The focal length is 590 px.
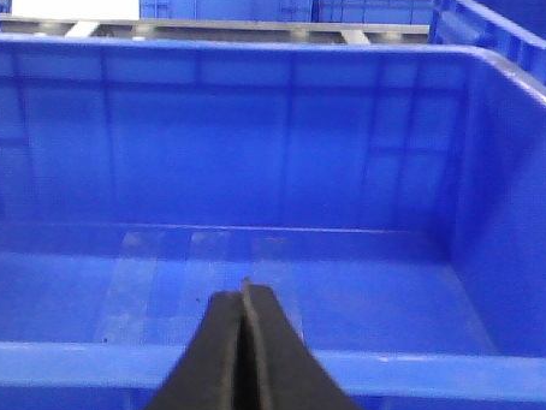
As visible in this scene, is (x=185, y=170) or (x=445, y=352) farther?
(x=185, y=170)

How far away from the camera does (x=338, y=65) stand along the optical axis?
1.368 ft

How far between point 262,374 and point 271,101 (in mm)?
359

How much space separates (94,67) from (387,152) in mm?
226

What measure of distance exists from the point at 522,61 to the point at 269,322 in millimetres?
432

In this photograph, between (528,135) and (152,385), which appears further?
(528,135)

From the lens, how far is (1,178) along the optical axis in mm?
457

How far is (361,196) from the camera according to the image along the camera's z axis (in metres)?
0.469

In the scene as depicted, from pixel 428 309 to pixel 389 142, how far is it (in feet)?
0.408

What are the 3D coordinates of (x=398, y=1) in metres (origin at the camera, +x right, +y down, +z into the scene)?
(0.287, -0.466, 1.350)

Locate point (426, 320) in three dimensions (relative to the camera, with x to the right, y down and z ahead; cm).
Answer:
(10.0, 7.5, 39.7)

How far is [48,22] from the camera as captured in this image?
36.59 inches

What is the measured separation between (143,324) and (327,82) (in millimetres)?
210

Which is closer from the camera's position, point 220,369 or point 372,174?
point 220,369

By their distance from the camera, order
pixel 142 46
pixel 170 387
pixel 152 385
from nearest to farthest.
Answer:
pixel 170 387
pixel 152 385
pixel 142 46

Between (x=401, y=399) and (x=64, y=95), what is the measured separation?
1.117 ft

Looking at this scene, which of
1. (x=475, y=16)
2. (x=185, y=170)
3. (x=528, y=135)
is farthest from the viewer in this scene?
(x=475, y=16)

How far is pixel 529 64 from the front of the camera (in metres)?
0.456

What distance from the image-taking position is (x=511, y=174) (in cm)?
36.8

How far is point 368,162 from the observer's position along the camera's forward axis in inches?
17.90

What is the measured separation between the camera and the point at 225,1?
3.814 feet

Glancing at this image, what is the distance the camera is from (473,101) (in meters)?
0.416

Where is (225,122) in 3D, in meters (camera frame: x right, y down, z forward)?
(-0.035, -0.062, 0.436)
